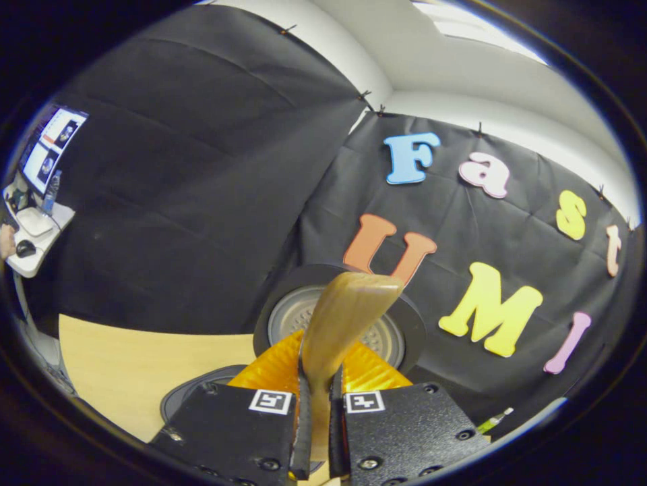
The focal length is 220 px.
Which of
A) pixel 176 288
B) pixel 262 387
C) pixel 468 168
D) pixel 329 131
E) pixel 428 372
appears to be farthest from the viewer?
pixel 329 131

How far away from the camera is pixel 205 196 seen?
67.7cm

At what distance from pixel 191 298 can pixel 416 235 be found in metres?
0.936

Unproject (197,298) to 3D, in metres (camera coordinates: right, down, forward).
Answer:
(-0.508, 0.250, 0.738)

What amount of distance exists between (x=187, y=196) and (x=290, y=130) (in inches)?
21.46

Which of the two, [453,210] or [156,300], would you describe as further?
[453,210]

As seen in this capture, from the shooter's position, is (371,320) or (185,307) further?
(185,307)

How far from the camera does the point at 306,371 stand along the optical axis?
0.287 feet

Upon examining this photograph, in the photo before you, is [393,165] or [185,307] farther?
[393,165]

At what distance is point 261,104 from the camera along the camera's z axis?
2.287 feet

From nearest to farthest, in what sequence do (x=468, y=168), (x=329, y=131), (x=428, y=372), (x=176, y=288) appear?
1. (x=428, y=372)
2. (x=176, y=288)
3. (x=468, y=168)
4. (x=329, y=131)

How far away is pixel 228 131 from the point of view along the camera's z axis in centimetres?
65.2

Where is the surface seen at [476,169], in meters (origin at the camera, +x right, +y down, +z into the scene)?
(0.709, -0.386, 0.752)

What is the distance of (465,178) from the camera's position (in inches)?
30.11

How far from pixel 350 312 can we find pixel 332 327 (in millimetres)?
10

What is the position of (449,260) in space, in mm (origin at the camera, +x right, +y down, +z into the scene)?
(470, 72, 701)

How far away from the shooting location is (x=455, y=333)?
58.8cm

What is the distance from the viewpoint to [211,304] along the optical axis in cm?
78.9

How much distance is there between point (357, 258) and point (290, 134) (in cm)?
67.6

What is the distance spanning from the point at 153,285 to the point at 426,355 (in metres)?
1.025

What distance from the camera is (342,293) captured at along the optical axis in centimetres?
8.3

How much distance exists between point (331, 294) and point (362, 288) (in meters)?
0.013

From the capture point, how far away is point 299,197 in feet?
3.205
